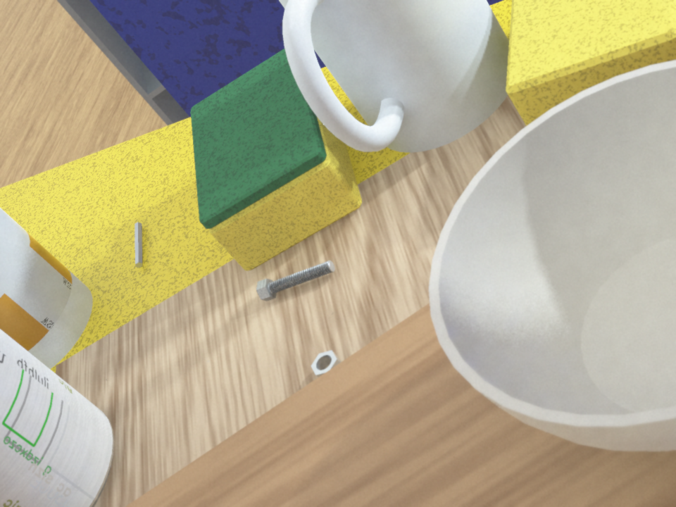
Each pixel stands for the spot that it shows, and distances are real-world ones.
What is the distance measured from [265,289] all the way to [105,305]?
107 millimetres

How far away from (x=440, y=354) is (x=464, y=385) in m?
0.02

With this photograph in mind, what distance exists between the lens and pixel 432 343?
345 millimetres

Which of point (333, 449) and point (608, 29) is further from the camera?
point (608, 29)

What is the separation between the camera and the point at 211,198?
43.1 cm

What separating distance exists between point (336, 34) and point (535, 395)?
0.18 meters

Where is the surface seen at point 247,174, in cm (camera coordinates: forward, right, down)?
(42.8, -3.7, -3.2)

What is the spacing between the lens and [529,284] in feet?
1.02

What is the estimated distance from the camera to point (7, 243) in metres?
0.46

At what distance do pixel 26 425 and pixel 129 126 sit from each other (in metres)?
2.30

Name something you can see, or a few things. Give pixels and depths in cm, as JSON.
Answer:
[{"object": "bolt", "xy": [272, 287], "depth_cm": 42.2}]

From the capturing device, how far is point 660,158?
1.021ft

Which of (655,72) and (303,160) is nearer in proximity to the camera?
(655,72)

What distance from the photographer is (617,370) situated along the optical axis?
0.965 feet

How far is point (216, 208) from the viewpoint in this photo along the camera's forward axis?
0.42m

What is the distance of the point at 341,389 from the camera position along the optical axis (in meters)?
0.35

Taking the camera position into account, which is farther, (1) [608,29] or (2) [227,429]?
(2) [227,429]

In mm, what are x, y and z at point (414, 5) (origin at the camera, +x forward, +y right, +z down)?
(390, 29, -93)
